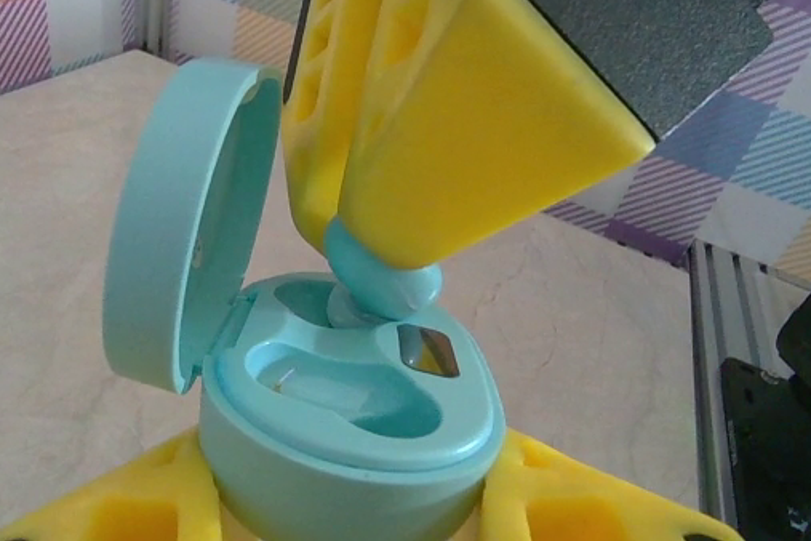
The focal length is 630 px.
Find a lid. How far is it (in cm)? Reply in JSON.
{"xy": [175, 232], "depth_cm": 6.7}
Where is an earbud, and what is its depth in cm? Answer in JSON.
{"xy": [389, 287], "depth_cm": 9.4}
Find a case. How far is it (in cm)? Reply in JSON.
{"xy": [351, 447], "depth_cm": 6.5}
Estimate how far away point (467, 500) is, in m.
0.070
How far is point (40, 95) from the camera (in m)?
0.660
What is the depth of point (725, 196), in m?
0.676
